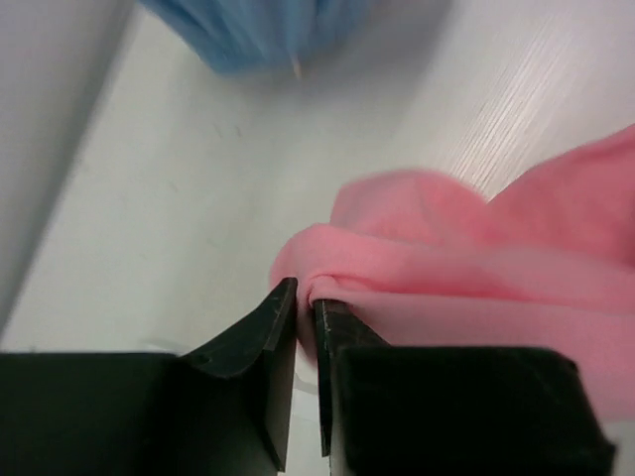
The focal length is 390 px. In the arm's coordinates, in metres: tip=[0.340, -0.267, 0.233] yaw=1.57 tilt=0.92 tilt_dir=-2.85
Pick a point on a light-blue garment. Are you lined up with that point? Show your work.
Light-blue garment: pixel (236, 35)
Going straight down, the gripper lands at: (401, 256)
Gap right in the picture ≈ -0.118 m
Gap up in the picture ≈ 0.185 m
Picture right, in the arm's axes = (cos(yaw), sin(yaw)) = (cos(1.57), sin(1.57)) = (0.001, 1.000)
Picture up, in the arm's axes = (-sin(yaw), cos(yaw)) = (-1.000, 0.001)
Move = gap right * picture right + gap up * picture up = -0.118 * (0.001, 1.000) + 0.185 * (-1.000, 0.001) = (-0.185, -0.118) m
Goal = tip + move = (0.340, -0.267) + (-0.185, -0.118) = (0.155, -0.385) m
Length of the move = sqrt((-0.185)^2 + (-0.118)^2) = 0.219 m
Lined up (within 0.02 m)? 0.219 >= 0.02, so no
